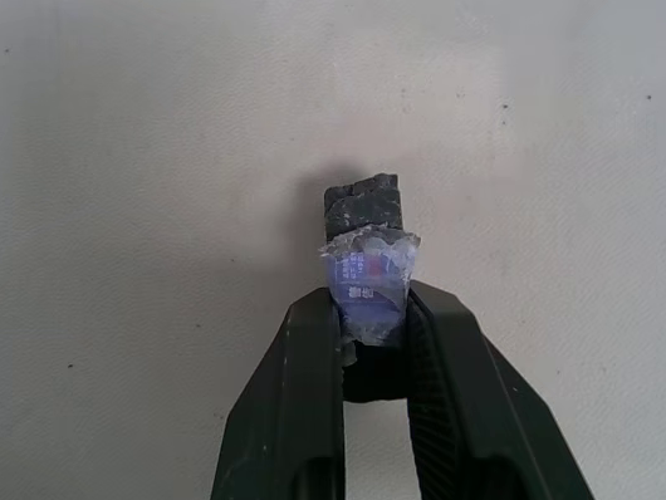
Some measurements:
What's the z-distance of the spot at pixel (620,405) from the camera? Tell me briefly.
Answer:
Depth: 10.5 cm.
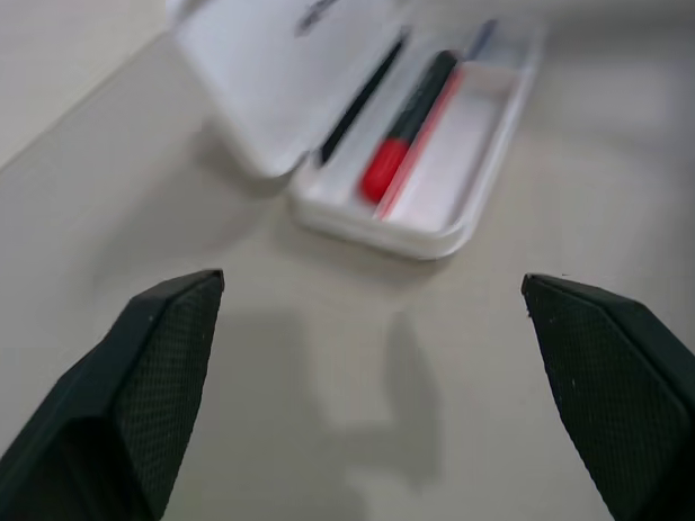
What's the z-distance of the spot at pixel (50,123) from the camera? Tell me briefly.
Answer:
Depth: 31.1 cm.
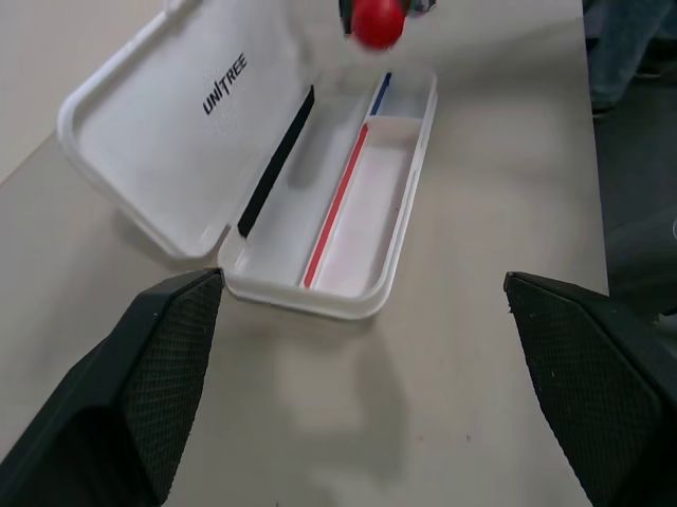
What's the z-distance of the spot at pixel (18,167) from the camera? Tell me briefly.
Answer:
Depth: 32.1 cm.
